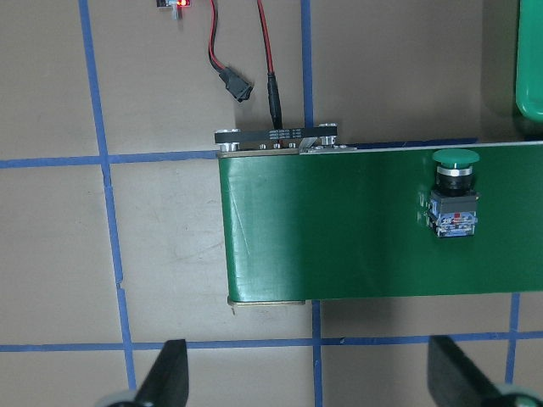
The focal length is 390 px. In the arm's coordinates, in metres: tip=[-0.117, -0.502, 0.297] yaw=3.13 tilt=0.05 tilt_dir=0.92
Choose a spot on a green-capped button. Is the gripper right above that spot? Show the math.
Green-capped button: at (450, 157)
Going straight down, the gripper lands at: (294, 227)
Gap right in the picture ≈ 0.143 m
Gap up in the picture ≈ 0.067 m
Picture right, in the arm's axes = (cos(yaw), sin(yaw)) = (cos(3.13), sin(3.13)) = (-1.000, 0.012)
Picture up, in the arm's axes = (-sin(yaw), cos(yaw)) = (-0.012, -1.000)
Move = gap right * picture right + gap up * picture up = 0.143 * (-1.000, 0.012) + 0.067 * (-0.012, -1.000) = (-0.144, -0.065) m
Target = tip + move = (-0.117, -0.502) + (-0.144, -0.065) = (-0.261, -0.567) m
Distance to move = sqrt((-0.144)^2 + (-0.065)^2) = 0.158 m
Lined up (within 0.02 m)? 0.158 >= 0.02, so no
